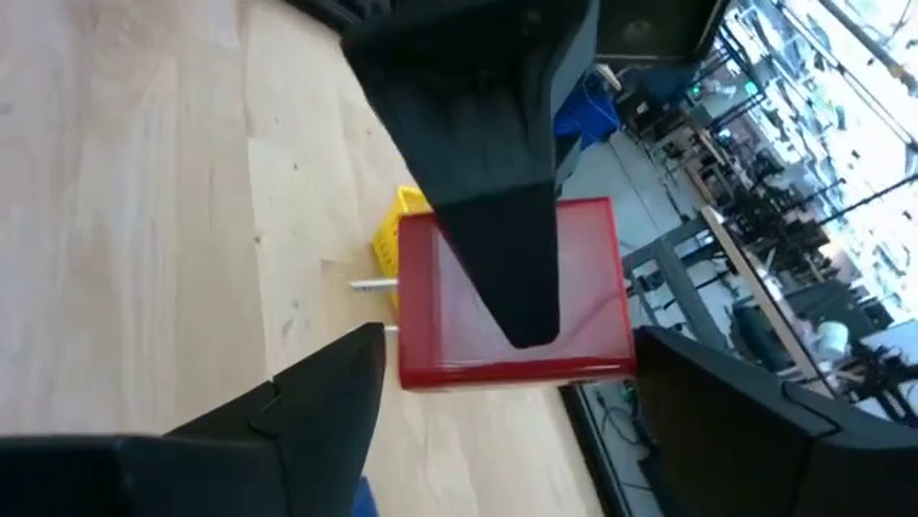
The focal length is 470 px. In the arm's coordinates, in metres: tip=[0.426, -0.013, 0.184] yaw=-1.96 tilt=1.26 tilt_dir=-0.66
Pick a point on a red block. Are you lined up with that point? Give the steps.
Red block: pixel (456, 352)
Where the gripper would land if lowered straight down: (506, 339)
Offset right in the picture ≈ -0.014 m
Offset up in the picture ≈ -0.010 m
Picture right, in the arm's axes = (cos(yaw), sin(yaw)) = (cos(-1.96), sin(-1.96)) = (-0.379, -0.925)
Picture up, in the arm's axes = (-sin(yaw), cos(yaw)) = (0.925, -0.379)
Move = offset right · picture right + offset up · picture up = -0.014 · (-0.379, -0.925) + (-0.010) · (0.925, -0.379) = (-0.004, 0.017) m
New position = tip + move = (0.426, -0.013) + (-0.004, 0.017) = (0.422, 0.004) m
Distance to move = √((-0.004)² + 0.017²) = 0.017 m
Lined up (within 0.02 m)? 0.017 < 0.02, so yes
